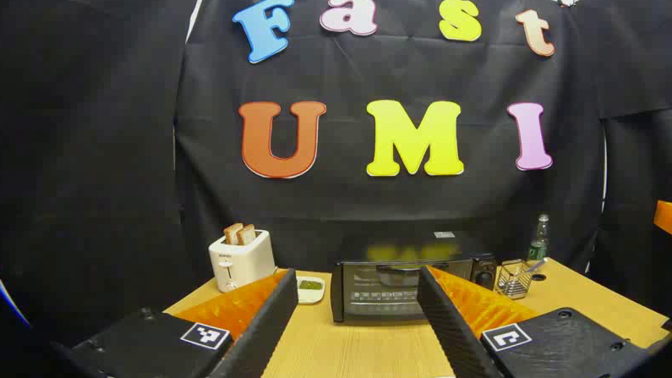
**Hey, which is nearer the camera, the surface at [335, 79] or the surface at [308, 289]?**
the surface at [308, 289]

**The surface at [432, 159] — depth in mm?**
approx. 834 millimetres

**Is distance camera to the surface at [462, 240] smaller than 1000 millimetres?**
yep

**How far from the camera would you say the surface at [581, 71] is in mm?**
approx. 646 millimetres

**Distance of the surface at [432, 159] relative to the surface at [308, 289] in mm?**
approx. 588 millimetres

